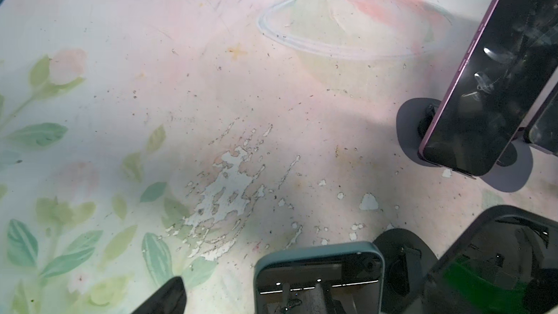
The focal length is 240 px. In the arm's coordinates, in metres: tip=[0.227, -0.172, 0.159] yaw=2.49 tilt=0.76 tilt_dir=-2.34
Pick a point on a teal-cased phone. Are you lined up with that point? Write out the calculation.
Teal-cased phone: at (318, 295)
Where the gripper would land, going straight down: (292, 270)
Offset right in the image ~ 0.017 m
Offset up in the image ~ -0.014 m
Image right, in the arm's axes = (cos(yaw), sin(yaw)) = (cos(2.49), sin(2.49)) = (-0.795, 0.606)
Image up, in the arm's axes = (-sin(yaw), cos(yaw)) = (-0.606, -0.795)
Move = offset right * image right + offset up * image up = 0.017 * (-0.795, 0.606) + (-0.014) * (-0.606, -0.795) = (-0.005, 0.021) m
Target = tip + move = (0.227, -0.172) + (-0.005, 0.021) = (0.222, -0.151) m
Length of the move = sqrt((-0.005)**2 + 0.021**2) = 0.022 m
Lined up (within 0.02 m)? 0.022 >= 0.02, so no
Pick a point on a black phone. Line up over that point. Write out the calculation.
Black phone: at (506, 276)
Where the gripper would land, going straight down: (292, 270)
Offset right in the image ~ 0.123 m
Offset up in the image ~ -0.004 m
Image right, in the arm's axes = (cos(yaw), sin(yaw)) = (cos(2.49), sin(2.49)) = (-0.795, 0.606)
Image up, in the arm's axes = (-sin(yaw), cos(yaw)) = (-0.606, -0.795)
Move = offset right * image right + offset up * image up = 0.123 * (-0.795, 0.606) + (-0.004) * (-0.606, -0.795) = (-0.095, 0.078) m
Target = tip + move = (0.227, -0.172) + (-0.095, 0.078) = (0.132, -0.094) m
Length of the move = sqrt((-0.095)**2 + 0.078**2) = 0.123 m
Already lined up (within 0.02 m)? 0.123 >= 0.02, so no
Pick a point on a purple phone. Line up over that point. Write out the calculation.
Purple phone: at (502, 76)
Where the gripper would land, going straight down: (292, 270)
Offset right in the image ~ 0.179 m
Offset up in the image ~ 0.133 m
Image right, in the arm's axes = (cos(yaw), sin(yaw)) = (cos(2.49), sin(2.49)) = (-0.795, 0.606)
Image up, in the arm's axes = (-sin(yaw), cos(yaw)) = (-0.606, -0.795)
Move = offset right * image right + offset up * image up = 0.179 * (-0.795, 0.606) + 0.133 * (-0.606, -0.795) = (-0.223, 0.003) m
Target = tip + move = (0.227, -0.172) + (-0.223, 0.003) = (0.004, -0.169) m
Length of the move = sqrt((-0.223)**2 + 0.003**2) = 0.223 m
Already lined up (within 0.02 m)? 0.223 >= 0.02, so no
